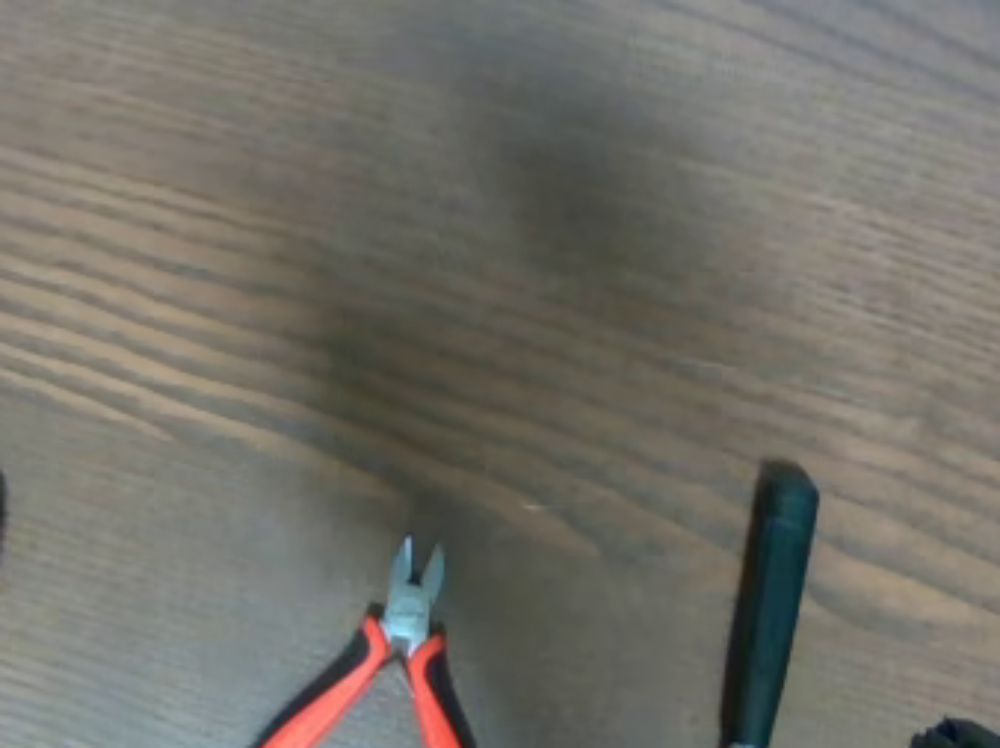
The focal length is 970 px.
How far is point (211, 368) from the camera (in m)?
0.302
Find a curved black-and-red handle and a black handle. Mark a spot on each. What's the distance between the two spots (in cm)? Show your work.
Curved black-and-red handle: at (309, 719), depth ≈ 26.8 cm
Black handle: at (782, 495), depth ≈ 29.3 cm
Offset in the image plane ≈ 15.4 cm
Depth offset = 29.3 - 26.8 = 2.5 cm
Distance = √(offset in the image plane² + depth offset²) = √(15.4² + 2.5²) = 15.6 cm
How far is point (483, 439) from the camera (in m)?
0.301
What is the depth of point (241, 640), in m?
0.282
